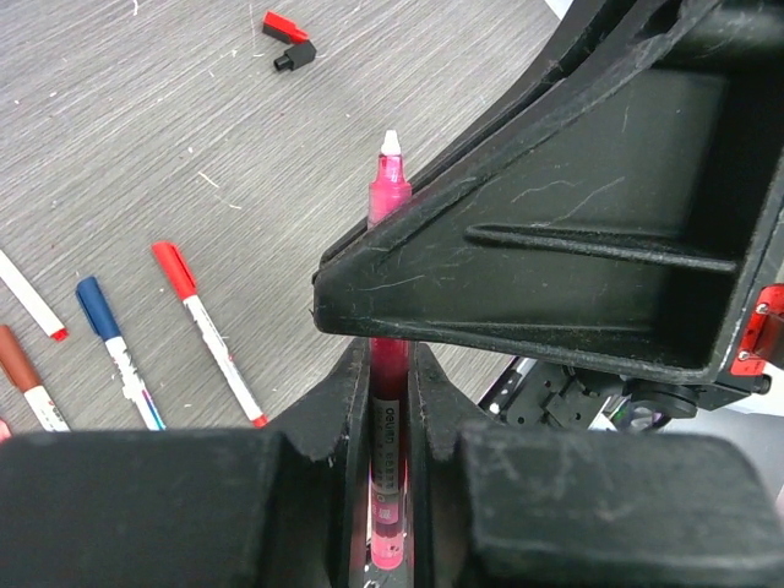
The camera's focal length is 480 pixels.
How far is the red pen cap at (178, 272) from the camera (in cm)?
31.7
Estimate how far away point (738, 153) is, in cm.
8.5
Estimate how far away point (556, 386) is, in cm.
40.5
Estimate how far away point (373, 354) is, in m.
0.116
